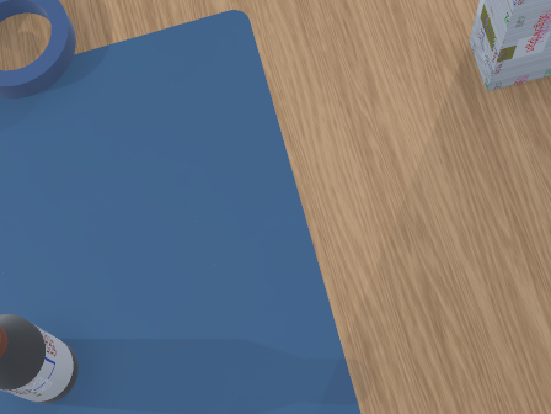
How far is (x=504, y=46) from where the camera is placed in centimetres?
70.3

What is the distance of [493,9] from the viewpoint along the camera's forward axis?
0.70 metres

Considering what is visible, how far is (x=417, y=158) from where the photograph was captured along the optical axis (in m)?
0.76

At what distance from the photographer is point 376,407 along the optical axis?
2.266 ft

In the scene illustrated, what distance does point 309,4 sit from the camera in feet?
2.69

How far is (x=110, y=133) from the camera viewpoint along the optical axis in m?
0.79

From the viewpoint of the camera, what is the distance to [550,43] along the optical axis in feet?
2.36
